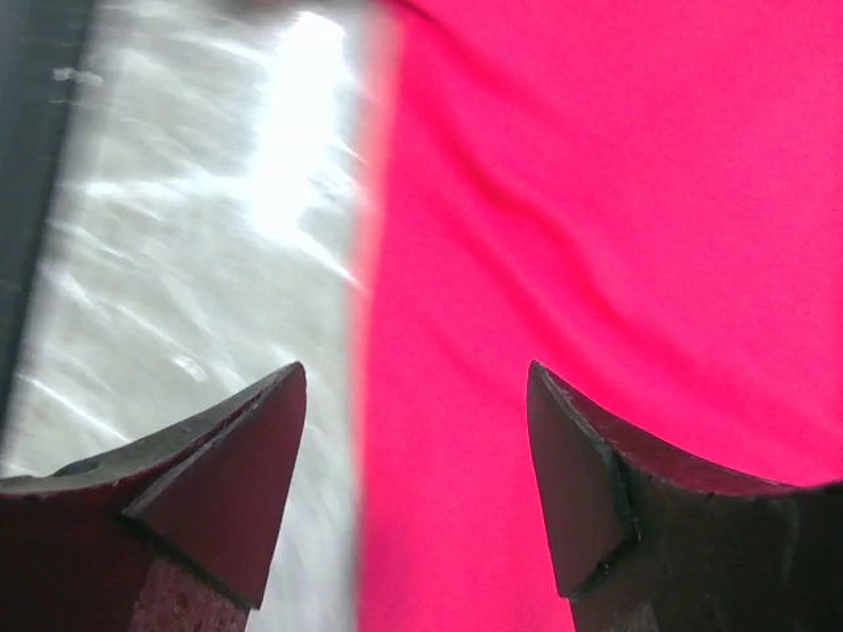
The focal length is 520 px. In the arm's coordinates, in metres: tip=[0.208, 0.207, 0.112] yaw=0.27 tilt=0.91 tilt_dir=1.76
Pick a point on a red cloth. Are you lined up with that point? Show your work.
Red cloth: at (613, 181)
Where the gripper would land if it went straight down: (400, 358)
Offset right in the image ≈ 0.107 m
Offset up in the image ≈ 0.090 m
Image right, in the arm's axes = (cos(yaw), sin(yaw)) = (cos(0.27), sin(0.27)) = (0.964, 0.267)
Image up, in the arm's axes = (-sin(yaw), cos(yaw)) = (-0.267, 0.964)
Move = offset right × image right + offset up × image up = 0.107 × (0.964, 0.267) + 0.090 × (-0.267, 0.964) = (0.079, 0.115) m
Goal = tip + move = (0.208, 0.207) + (0.079, 0.115) = (0.287, 0.322) m
Length of the move = √(0.079² + 0.115²) = 0.140 m
Lined up (within 0.02 m)? 0.140 ≥ 0.02, so no
